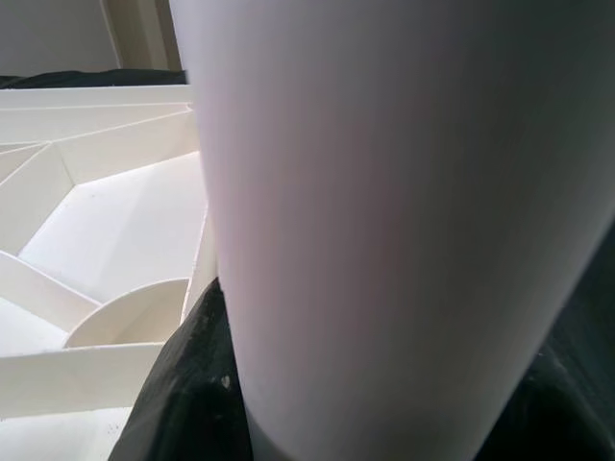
the thick white table leg near [404, 220] depth (from camera) ... 4.4 cm
lens-to-surface at [45, 304] distance ... 14.9 cm
the tabletop near [86, 220] range from camera ... 20.7 cm
the surface at [530, 292] range from camera ... 5.2 cm
the tabletop near [86, 220] to the thick white table leg near [404, 220] straight line ... 20.9 cm
the surface at [482, 208] observed depth ... 4.3 cm
depth at the surface at [194, 195] ... 22.3 cm
the surface at [182, 129] camera range ... 26.5 cm
